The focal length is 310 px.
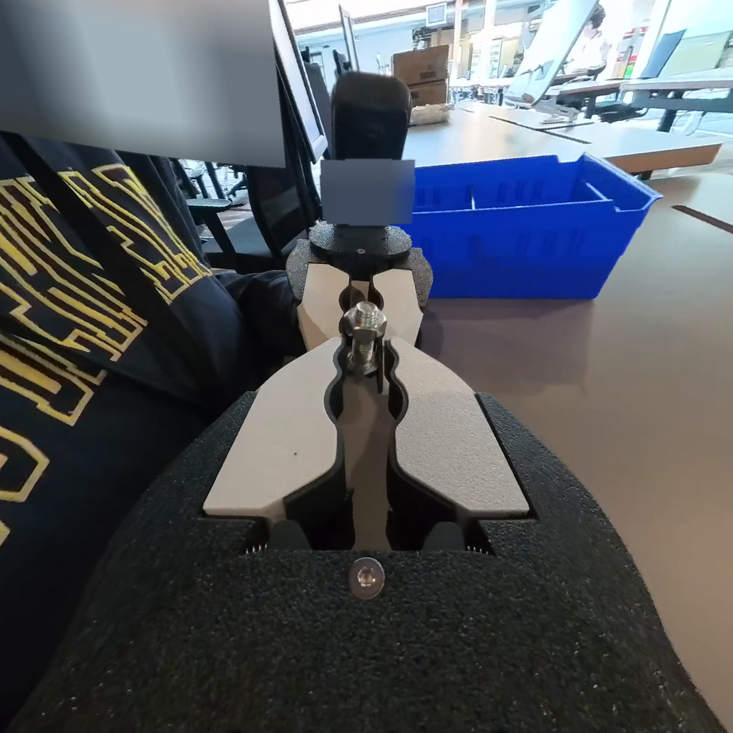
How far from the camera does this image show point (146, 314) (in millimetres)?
180

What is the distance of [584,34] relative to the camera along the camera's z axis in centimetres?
376.5

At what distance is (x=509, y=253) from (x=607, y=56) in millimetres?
5982

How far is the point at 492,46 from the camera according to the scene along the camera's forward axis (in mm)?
4751

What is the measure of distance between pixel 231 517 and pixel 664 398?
300 mm

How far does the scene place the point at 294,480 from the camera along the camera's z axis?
68 millimetres

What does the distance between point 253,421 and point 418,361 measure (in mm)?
57

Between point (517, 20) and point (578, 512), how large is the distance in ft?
24.087

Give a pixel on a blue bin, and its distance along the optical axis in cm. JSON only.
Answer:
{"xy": [555, 246], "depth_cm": 30.0}

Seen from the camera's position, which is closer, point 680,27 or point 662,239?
point 662,239

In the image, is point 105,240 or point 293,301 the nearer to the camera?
point 105,240

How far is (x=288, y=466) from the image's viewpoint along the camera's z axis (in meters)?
0.071

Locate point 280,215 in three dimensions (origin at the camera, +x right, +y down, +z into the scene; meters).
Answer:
(-0.322, -0.561, 1.146)

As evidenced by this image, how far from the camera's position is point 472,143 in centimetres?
91.1

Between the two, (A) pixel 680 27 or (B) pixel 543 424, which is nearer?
(B) pixel 543 424

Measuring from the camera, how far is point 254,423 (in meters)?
0.083

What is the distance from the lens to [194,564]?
0.176 ft

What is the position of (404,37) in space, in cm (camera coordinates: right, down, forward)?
(56.3, -481.8, 451.0)
